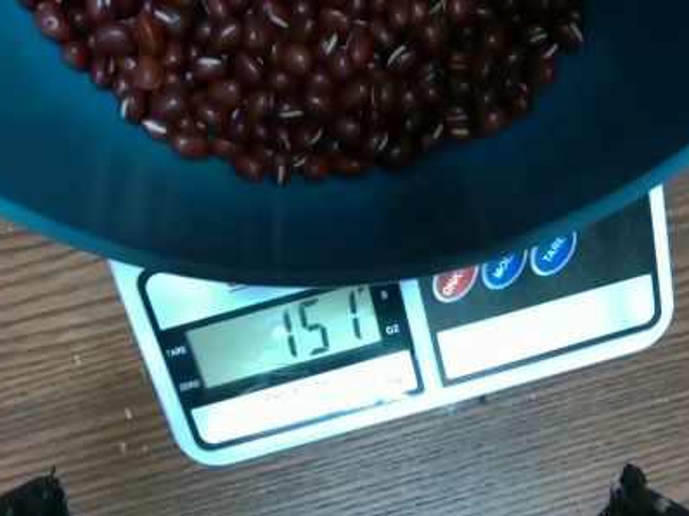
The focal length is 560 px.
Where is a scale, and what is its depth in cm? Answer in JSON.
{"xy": [286, 366], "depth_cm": 16.1}
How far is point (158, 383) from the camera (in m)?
0.16
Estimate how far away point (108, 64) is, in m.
0.12
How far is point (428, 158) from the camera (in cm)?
12.4
